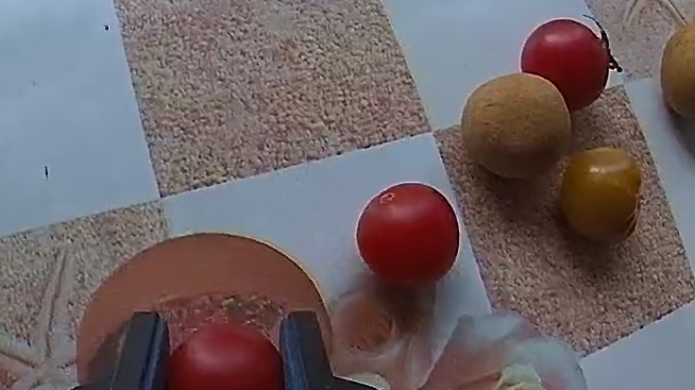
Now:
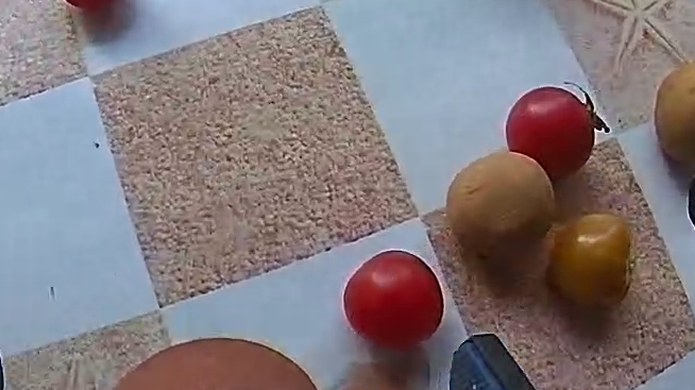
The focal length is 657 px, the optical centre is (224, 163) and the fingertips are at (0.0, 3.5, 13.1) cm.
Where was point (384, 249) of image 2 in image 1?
[397, 175]
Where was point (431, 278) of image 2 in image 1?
[443, 205]
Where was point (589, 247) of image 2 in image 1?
[601, 177]
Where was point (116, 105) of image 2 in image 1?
out of view
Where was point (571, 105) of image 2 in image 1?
[587, 40]
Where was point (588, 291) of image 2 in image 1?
[595, 225]
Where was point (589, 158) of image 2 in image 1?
[597, 99]
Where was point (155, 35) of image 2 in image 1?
out of view
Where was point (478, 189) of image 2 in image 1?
[496, 105]
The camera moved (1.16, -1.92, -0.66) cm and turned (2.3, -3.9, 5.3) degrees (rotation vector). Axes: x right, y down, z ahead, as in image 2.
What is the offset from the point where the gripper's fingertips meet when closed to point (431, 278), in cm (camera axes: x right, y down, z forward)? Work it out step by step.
Same point in image 1: (443, 205)
Lens distortion: small
Corrected for the turn = (443, 205) rotated by (-2.3, 3.9, -5.3) degrees = (499, 210)
Shift in x = 499 - 431 = 68 px
Pixels from centre = 499 - 224 = 275 px
Depth = (focal length * move right - pixels from centre * move ahead) / shift = (657 * 1.16 - 275 * (-0.66)) / 68 = (762.12 - (-181.5)) / 68 = 943.62 / 68 = 13.9 cm
Right of the camera ~ 4.6 cm
Down from the camera ~ 2.6 cm
From the fingertips = (right, down, depth) - fingertips = (4.6, 2.6, 13.9) - (0.0, 3.5, 13.1) = (4.6, -0.9, 0.8) cm
If I closed now, would that point be between the fingertips? maybe
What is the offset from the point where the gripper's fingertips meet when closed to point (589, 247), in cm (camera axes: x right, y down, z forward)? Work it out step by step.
Same point in image 1: (601, 177)
Lens distortion: too large to triangulate
Estimated depth ~ 13.2 cm
Right of the camera ~ 8.3 cm
Down from the camera ~ 1.9 cm
From the fingertips = (right, down, depth) - fingertips = (8.3, 1.9, 13.2) - (0.0, 3.5, 13.1) = (8.3, -1.6, 0.1) cm
If I closed now, would that point be between the fingertips? no
